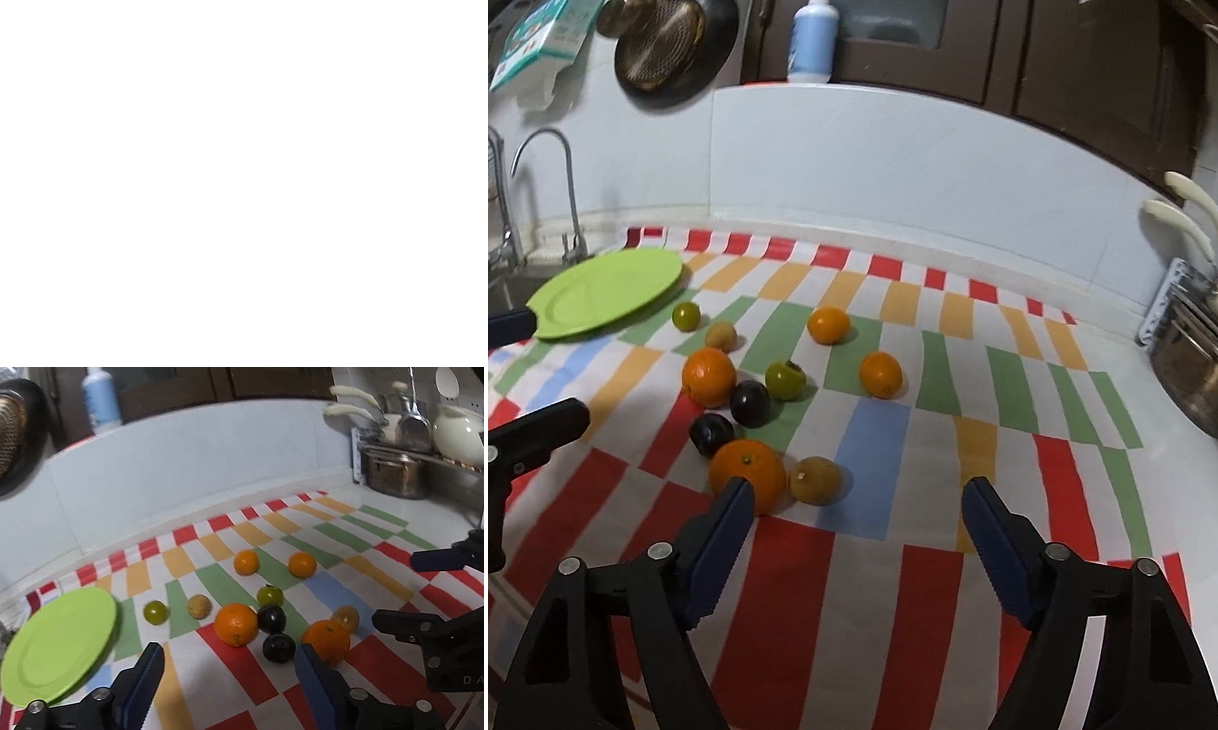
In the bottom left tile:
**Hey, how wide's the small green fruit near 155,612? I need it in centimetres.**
3.0 centimetres.

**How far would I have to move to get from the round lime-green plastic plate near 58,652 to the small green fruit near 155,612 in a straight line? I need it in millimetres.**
156 millimetres.

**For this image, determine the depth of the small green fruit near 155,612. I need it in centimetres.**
26.3 centimetres.

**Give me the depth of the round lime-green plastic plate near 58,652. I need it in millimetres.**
252 millimetres.

